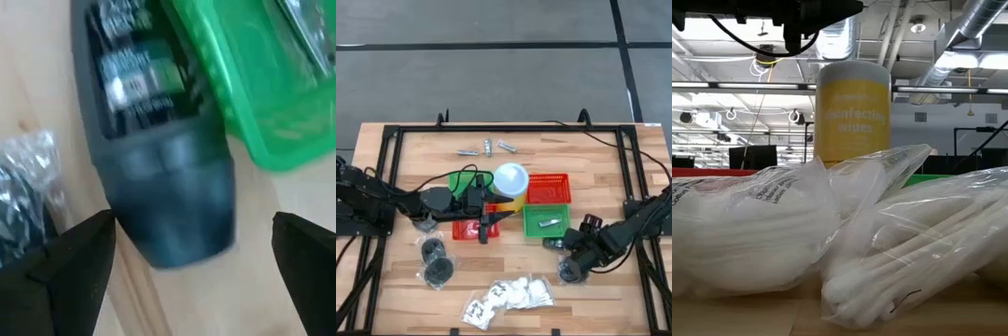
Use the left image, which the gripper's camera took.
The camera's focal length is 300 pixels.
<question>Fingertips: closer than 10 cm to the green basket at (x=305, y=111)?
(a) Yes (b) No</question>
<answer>a</answer>
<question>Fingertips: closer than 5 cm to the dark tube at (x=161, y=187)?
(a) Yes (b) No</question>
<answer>a</answer>
